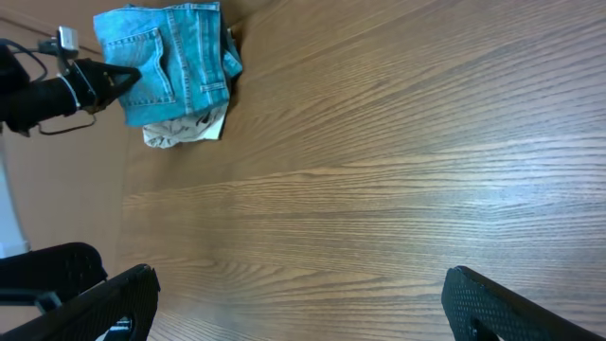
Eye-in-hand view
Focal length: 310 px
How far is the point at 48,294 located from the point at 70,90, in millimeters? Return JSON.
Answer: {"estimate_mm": 307}
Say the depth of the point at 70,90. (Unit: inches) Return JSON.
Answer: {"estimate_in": 19.2}
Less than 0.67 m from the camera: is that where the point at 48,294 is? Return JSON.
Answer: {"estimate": true}
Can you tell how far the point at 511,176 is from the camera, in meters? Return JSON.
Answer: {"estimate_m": 0.346}
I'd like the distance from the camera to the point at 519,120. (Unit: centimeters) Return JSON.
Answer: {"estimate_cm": 35.0}
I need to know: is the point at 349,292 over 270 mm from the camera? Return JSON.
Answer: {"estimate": true}
